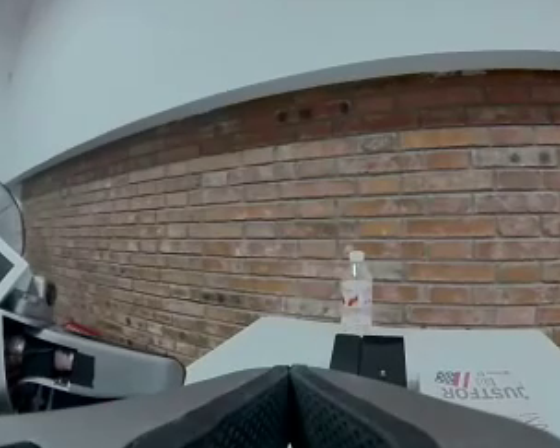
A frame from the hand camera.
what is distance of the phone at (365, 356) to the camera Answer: 41.0 cm
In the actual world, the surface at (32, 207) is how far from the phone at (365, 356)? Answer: 245.2 cm
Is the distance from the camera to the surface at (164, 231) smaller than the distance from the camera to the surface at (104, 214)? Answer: Yes
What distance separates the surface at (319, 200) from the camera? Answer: 80.7 cm
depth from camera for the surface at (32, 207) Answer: 173.8 cm
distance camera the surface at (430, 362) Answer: 50.8 cm
